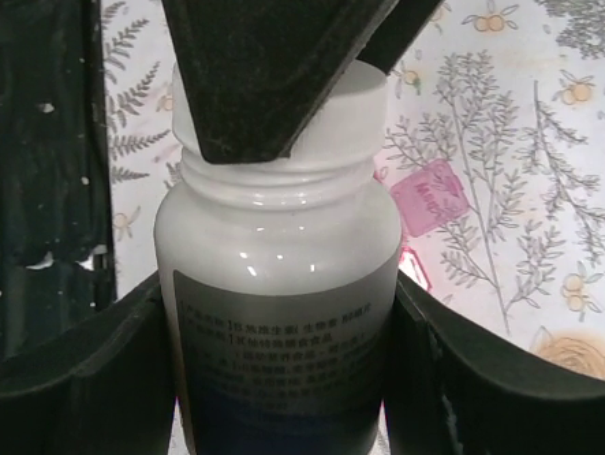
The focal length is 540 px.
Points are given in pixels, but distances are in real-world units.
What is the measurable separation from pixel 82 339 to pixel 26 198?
9.96 inches

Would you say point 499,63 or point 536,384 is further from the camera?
point 499,63

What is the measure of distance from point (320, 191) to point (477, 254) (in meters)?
0.219

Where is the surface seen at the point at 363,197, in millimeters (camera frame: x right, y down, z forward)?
(11, -6, 100)

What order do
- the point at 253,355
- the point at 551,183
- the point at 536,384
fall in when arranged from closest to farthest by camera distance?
the point at 536,384 → the point at 253,355 → the point at 551,183

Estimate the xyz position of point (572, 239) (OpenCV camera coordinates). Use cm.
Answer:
(14.3, 0.6, 28.7)

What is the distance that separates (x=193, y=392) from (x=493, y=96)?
0.251 m

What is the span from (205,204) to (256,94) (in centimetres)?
2.8

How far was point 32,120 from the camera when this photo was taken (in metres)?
0.314

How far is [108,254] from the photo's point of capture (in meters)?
0.302

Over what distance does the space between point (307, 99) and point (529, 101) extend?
263 millimetres

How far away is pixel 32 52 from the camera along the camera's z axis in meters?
0.319

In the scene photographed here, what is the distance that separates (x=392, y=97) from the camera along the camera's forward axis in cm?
30.1

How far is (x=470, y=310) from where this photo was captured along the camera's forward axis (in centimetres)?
28.5

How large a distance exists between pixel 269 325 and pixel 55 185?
0.851 feet

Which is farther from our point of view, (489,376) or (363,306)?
(363,306)

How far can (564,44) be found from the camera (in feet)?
0.982

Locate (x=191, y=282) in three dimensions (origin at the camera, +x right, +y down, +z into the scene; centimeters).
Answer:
(-2.0, 1.0, 9.6)

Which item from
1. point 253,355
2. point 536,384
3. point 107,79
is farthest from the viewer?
point 107,79

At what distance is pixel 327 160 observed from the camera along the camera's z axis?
0.285ft

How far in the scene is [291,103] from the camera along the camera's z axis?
71mm

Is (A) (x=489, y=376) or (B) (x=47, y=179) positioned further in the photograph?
(B) (x=47, y=179)

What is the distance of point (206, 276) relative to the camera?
0.094 meters
